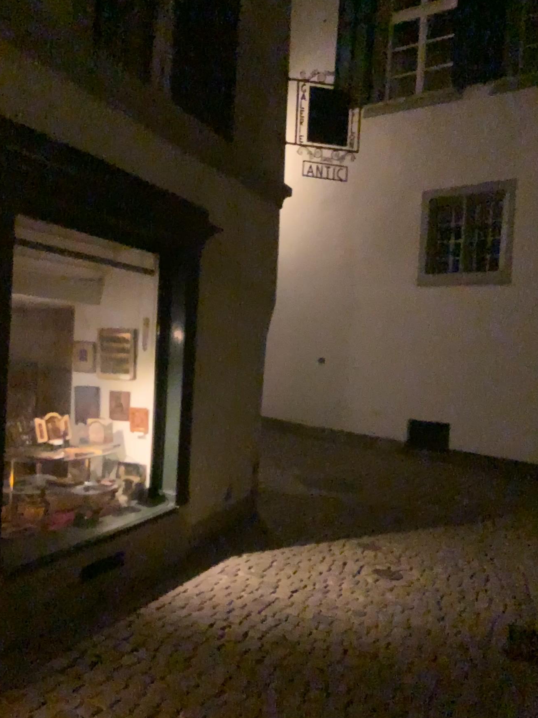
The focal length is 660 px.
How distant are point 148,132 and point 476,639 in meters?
3.54

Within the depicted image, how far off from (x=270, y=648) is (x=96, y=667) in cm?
89

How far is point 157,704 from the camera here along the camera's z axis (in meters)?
2.79

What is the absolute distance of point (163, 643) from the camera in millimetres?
3342

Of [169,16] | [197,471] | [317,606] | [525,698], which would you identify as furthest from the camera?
[197,471]

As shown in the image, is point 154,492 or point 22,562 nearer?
point 22,562

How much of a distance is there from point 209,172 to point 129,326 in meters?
1.25

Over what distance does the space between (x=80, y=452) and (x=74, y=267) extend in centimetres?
126

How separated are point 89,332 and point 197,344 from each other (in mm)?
768

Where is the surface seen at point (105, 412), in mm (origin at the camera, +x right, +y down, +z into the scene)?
(-1165, 379, 4699)

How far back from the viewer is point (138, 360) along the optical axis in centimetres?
465

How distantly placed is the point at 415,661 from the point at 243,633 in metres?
0.91

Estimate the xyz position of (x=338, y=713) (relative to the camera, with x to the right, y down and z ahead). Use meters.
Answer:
(0.30, 1.54, 2.86)

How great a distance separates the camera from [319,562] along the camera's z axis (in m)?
4.73

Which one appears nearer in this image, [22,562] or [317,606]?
[22,562]

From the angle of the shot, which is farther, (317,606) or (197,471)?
(197,471)

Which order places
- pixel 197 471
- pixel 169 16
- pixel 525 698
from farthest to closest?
pixel 197 471 → pixel 169 16 → pixel 525 698

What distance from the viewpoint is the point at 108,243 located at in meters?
4.09

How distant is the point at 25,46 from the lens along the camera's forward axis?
304cm

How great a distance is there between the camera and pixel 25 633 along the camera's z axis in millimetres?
3177

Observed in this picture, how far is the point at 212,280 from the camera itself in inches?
191

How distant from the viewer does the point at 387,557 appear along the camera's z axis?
4960 millimetres

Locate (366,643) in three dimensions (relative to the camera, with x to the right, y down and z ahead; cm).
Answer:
(53, 153, 355)
